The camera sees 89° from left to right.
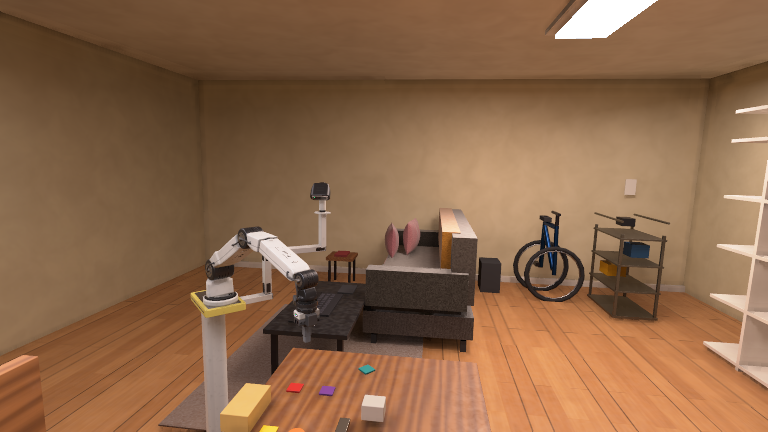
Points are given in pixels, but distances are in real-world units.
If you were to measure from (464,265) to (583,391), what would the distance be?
122.9 centimetres

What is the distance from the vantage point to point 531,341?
11.895 ft

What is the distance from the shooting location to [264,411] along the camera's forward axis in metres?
1.304

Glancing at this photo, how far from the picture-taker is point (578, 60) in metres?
4.130

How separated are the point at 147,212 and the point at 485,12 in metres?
4.284

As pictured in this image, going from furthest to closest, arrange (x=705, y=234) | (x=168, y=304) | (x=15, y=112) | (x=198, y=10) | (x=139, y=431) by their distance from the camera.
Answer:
(x=705, y=234) > (x=168, y=304) > (x=15, y=112) > (x=198, y=10) > (x=139, y=431)

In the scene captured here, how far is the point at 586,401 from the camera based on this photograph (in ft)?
8.932

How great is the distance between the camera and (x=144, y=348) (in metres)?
3.334

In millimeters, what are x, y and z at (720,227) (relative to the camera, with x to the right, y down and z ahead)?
(3886, 133, 4554)

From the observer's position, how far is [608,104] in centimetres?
500.5

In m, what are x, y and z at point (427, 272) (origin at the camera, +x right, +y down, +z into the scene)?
(0.363, 0.472, 3.292)

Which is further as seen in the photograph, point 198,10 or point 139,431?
point 198,10

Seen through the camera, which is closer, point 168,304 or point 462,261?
point 462,261

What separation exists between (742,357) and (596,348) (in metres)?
1.037

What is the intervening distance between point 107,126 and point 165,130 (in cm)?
90.6

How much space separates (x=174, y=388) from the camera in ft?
9.084

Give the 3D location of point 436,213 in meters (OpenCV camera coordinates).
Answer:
(0.727, -0.035, 5.464)

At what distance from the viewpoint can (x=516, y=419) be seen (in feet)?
8.250

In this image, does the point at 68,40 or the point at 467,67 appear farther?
the point at 467,67

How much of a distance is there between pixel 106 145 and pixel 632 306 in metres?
5.976

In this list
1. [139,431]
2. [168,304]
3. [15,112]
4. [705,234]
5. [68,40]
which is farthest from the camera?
[705,234]

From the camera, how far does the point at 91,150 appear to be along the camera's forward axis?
392.9 cm

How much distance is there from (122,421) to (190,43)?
3.261 metres
